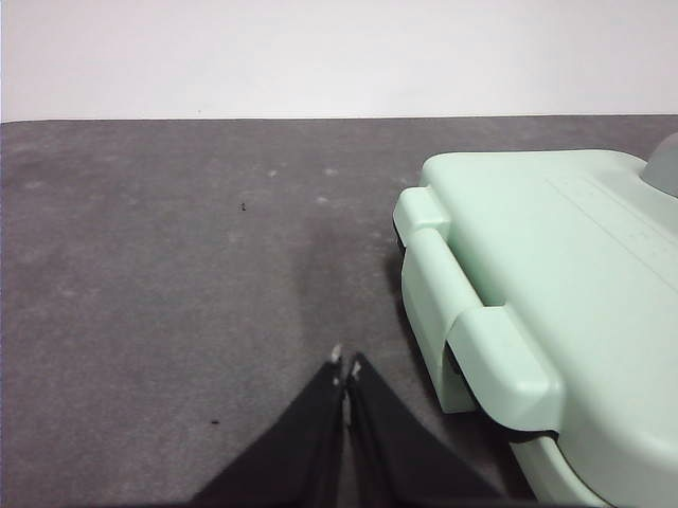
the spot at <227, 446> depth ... 239 millimeters.
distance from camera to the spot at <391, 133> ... 653 millimeters.
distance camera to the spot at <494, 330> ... 199 millimeters.
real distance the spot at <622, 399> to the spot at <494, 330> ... 52 millimeters.
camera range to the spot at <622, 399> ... 160 millimeters.
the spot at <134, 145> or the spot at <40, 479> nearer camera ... The spot at <40, 479>.
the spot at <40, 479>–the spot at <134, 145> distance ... 446 millimeters.
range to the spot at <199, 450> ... 237 millimeters.
